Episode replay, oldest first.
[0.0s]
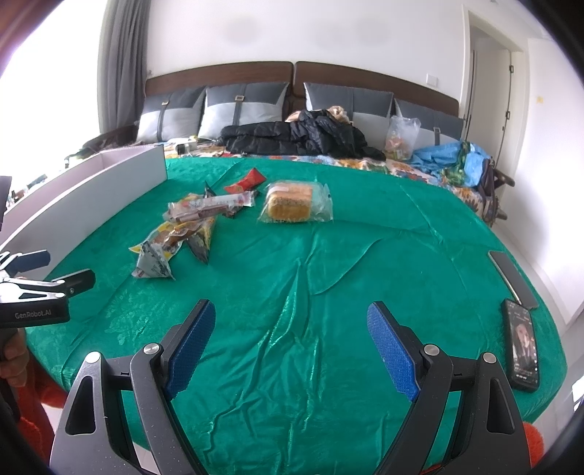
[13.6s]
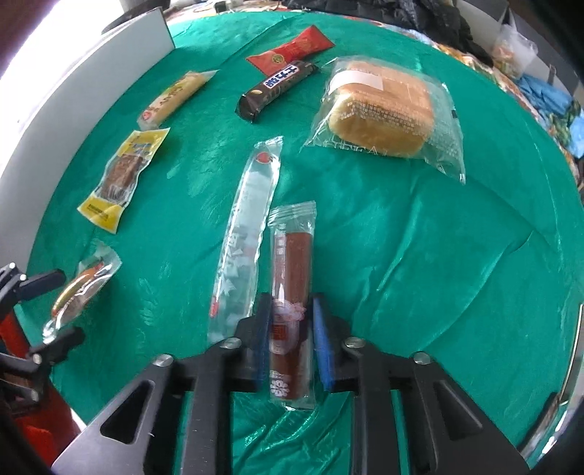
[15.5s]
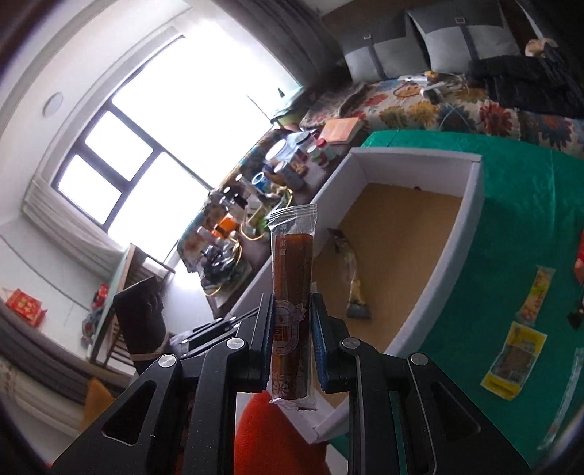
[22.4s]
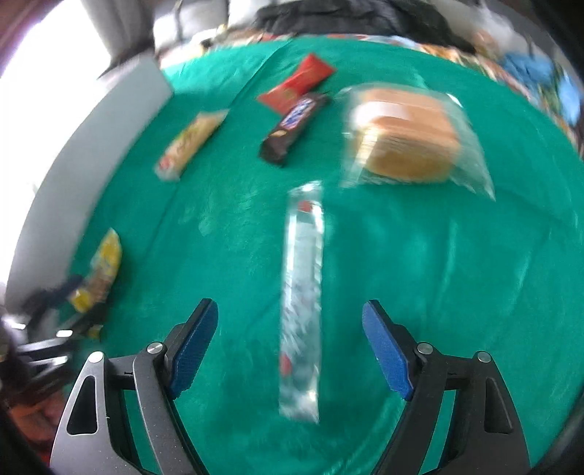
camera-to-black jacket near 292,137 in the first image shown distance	1.060 m
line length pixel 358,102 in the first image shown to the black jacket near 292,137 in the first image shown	0.543 m
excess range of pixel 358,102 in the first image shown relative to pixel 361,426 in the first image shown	1.023 m
